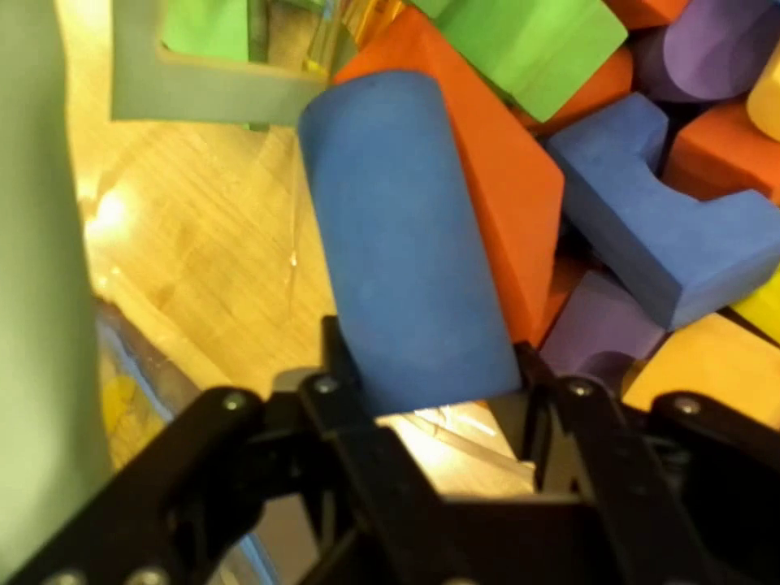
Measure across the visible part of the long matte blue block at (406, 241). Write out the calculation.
True span ≈ 3.5 cm
Endpoints: (327, 264), (476, 223)
Span in the image = √((476 - 327)² + (264 - 223)²) = 155 px
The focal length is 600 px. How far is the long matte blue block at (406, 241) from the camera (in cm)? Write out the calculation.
Distance = focal length · true span / span in the image = 600 · 3.5 / 155 = 13.5 cm
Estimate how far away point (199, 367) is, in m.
0.363
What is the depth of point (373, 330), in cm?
13.3
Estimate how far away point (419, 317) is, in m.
0.128
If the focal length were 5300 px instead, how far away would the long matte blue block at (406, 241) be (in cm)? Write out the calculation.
Distance = focal length · true span / span in the image = 5300 · 3.5 / 155 = 119.7 cm
